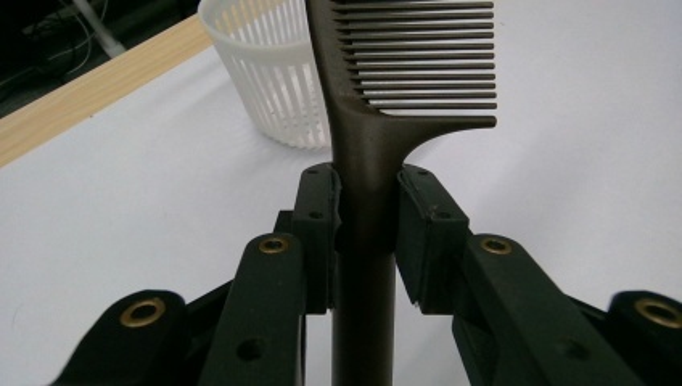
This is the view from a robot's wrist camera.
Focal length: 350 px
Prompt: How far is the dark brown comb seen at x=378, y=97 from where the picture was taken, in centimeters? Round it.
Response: I'd say 10 cm.

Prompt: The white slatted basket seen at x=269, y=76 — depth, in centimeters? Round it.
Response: 19 cm.

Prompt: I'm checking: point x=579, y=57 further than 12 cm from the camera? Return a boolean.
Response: true

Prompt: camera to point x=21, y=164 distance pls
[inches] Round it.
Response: It's 10 in away.

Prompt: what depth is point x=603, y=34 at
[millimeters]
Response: Its depth is about 292 mm.

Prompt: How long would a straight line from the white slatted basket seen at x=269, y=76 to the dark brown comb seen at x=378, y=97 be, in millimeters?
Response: The distance is about 107 mm.

